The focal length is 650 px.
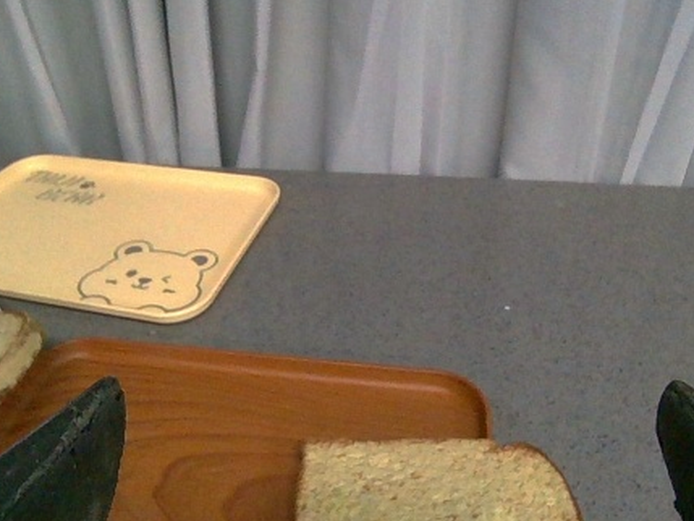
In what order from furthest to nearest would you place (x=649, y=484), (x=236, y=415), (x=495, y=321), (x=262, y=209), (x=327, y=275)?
(x=262, y=209)
(x=327, y=275)
(x=495, y=321)
(x=236, y=415)
(x=649, y=484)

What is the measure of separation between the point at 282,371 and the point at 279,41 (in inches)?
13.64

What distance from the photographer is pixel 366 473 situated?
35.4cm

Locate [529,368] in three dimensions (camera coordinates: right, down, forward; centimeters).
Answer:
(12.8, 7.6, 45.5)

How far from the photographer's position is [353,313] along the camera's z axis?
0.507 m

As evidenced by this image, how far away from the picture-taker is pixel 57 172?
27.99 inches

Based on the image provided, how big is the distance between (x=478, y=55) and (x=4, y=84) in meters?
0.519

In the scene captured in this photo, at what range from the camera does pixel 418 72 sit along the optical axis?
0.620 metres

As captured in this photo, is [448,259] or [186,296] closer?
[186,296]

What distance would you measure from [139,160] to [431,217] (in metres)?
0.339

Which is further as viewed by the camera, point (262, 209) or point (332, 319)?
point (262, 209)

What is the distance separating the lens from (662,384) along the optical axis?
44.1 cm

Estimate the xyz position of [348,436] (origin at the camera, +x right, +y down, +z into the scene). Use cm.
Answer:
(0.1, 10.9, 40.3)

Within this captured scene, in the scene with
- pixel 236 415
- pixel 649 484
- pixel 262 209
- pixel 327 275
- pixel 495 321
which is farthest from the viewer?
pixel 262 209

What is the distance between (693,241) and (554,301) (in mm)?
171

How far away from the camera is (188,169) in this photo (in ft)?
2.284

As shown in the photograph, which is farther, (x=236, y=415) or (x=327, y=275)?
(x=327, y=275)

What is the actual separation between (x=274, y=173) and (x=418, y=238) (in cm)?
19.7

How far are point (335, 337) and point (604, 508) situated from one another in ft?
0.693

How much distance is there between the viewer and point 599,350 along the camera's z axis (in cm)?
47.0

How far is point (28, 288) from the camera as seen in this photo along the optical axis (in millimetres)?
532

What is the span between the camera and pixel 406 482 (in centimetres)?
34.4

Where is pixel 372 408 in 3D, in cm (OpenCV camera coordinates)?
(1.7, 9.7, 42.3)
